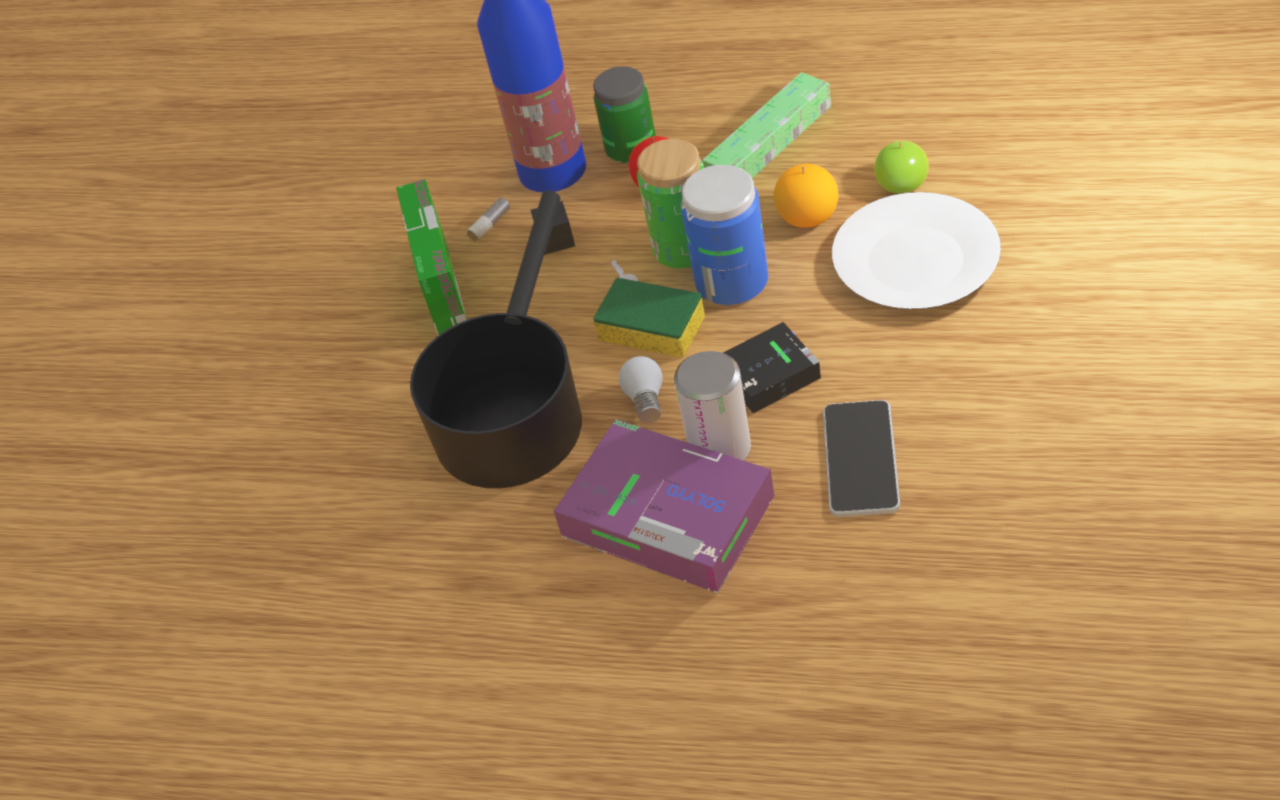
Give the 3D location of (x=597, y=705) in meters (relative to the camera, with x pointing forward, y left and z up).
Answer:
(1.497, 0.040, -0.287)

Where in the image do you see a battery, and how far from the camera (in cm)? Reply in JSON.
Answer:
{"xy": [488, 219], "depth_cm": 195.1}

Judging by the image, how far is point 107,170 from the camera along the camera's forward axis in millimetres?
2161

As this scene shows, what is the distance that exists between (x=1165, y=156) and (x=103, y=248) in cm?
132.5

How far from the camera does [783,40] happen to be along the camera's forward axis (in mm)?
2123

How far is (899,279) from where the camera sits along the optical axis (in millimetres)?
1796

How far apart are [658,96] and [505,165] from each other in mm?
224

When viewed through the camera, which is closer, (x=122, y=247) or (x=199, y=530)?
(x=199, y=530)

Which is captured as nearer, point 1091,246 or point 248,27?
point 1091,246

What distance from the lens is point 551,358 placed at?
1.74 m

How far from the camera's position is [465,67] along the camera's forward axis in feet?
7.19

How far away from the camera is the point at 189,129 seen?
2194mm

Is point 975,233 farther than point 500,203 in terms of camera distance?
No

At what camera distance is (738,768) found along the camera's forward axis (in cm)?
143.3

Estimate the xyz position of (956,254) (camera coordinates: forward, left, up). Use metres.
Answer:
(1.808, -0.360, 0.165)

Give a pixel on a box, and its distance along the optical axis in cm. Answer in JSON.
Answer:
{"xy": [665, 504], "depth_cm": 158.4}

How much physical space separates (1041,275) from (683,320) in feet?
1.32

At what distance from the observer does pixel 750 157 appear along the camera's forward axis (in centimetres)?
192.8

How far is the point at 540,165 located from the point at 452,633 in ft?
2.13
